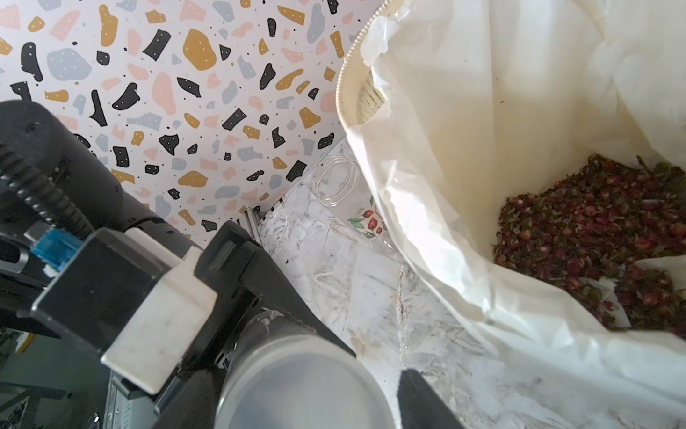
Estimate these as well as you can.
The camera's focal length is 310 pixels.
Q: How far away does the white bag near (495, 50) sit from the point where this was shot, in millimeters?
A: 262 mm
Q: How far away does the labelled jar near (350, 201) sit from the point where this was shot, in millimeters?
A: 392 mm
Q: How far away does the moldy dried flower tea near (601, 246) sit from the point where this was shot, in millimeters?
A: 342 mm
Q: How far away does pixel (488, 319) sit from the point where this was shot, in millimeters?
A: 101 mm
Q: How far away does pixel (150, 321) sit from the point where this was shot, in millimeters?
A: 87 mm
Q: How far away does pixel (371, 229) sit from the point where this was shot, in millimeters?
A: 433 mm
